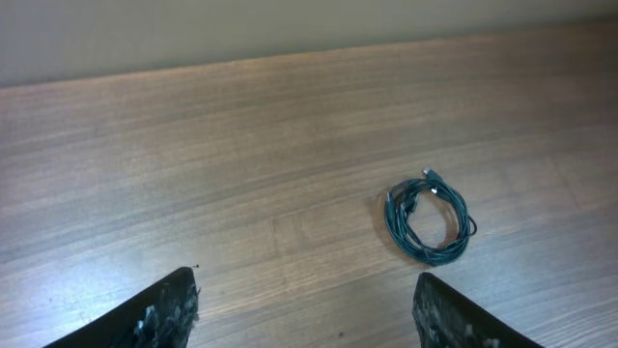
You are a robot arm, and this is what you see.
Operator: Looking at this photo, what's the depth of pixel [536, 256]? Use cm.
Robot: 44.7
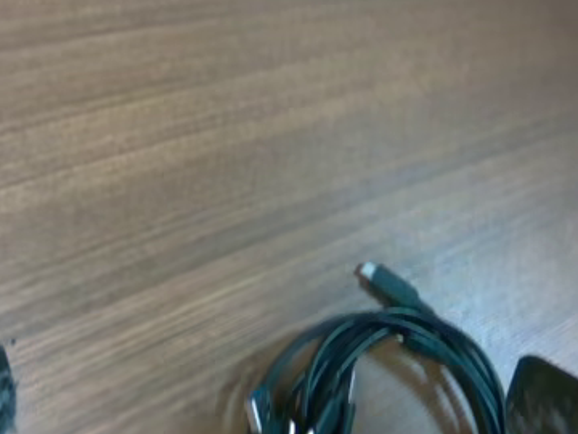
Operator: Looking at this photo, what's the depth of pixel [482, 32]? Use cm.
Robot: 37.4
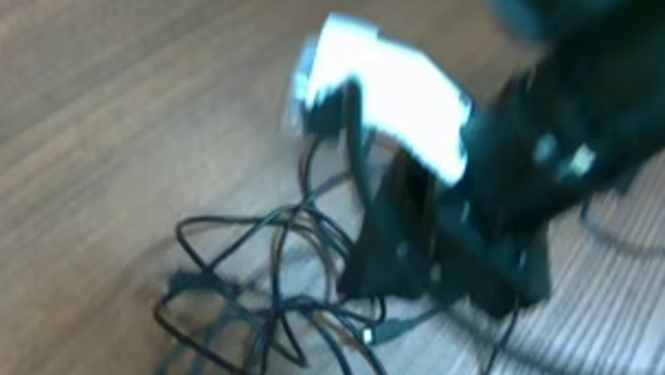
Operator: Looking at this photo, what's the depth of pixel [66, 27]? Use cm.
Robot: 42.2
